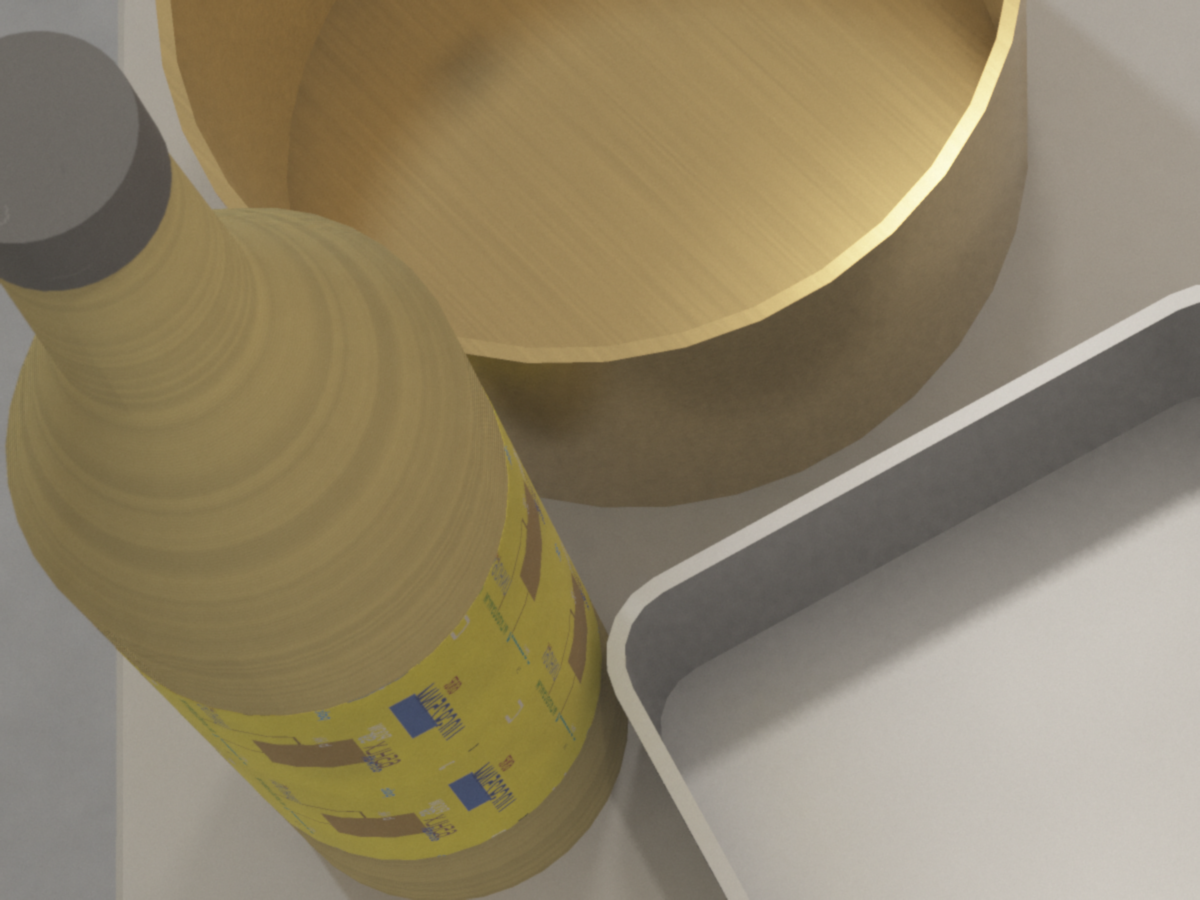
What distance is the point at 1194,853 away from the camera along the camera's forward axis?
71.5 cm

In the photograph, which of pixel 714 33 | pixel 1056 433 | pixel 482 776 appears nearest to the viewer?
pixel 482 776

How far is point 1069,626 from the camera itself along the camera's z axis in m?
0.73

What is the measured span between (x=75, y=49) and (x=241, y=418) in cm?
7.6

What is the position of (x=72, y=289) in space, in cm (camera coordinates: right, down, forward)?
(-7.0, -2.1, 48.0)

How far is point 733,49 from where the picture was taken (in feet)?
2.58

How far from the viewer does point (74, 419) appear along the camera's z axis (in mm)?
531

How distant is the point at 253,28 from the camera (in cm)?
76.3

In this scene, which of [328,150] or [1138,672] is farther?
[328,150]

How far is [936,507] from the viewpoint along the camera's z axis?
72.8 centimetres

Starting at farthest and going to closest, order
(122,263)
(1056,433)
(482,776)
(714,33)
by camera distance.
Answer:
(714,33) → (1056,433) → (482,776) → (122,263)

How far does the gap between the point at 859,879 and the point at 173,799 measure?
0.14 m

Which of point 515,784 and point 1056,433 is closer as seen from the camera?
point 515,784

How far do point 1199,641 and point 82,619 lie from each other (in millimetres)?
1079

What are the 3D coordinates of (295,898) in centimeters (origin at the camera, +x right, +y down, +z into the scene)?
(-6.3, 9.2, 74.1)

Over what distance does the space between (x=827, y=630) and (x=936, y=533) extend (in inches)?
1.19

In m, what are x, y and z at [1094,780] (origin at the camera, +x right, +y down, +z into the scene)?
(0.099, 0.066, 0.723)

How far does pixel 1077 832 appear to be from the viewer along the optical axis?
2.361 ft

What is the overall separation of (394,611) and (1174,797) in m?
0.21

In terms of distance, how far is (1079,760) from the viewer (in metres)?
0.72

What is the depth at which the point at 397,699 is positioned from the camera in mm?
604

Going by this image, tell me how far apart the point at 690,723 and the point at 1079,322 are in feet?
0.39
